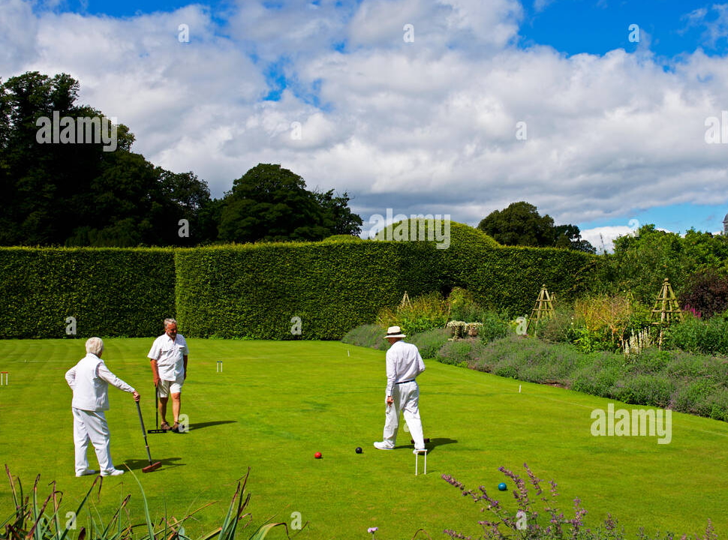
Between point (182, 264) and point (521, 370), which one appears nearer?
point (521, 370)

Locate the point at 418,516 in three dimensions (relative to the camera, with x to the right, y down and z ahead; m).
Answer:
(0.55, 2.45, 6.60)

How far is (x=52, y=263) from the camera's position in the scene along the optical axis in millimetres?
30156

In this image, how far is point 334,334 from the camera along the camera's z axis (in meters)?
30.1

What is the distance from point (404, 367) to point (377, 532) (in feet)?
11.8

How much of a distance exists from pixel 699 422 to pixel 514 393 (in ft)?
14.0

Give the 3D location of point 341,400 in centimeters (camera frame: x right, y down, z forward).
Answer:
(-45, 272, 1390)

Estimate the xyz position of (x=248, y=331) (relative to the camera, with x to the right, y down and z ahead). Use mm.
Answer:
(-5216, 2771, 30570)

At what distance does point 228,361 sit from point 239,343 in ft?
22.3

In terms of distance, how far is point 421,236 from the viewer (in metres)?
31.6

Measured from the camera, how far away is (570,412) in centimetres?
1263

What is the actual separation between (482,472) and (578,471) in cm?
124

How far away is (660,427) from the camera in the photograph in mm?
10958

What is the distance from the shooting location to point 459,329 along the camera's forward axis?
23774 millimetres

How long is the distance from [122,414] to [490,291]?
21075mm

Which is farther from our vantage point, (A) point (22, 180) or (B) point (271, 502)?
(A) point (22, 180)

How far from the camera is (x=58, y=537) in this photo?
4272 mm

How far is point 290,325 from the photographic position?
30228mm

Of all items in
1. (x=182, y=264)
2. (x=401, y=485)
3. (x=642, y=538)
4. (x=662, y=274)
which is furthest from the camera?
(x=182, y=264)

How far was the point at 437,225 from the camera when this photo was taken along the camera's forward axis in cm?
3277

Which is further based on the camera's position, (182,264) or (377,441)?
(182,264)

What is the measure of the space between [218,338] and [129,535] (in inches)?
1026

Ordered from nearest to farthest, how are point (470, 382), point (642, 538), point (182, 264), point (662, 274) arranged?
point (642, 538) < point (470, 382) < point (662, 274) < point (182, 264)
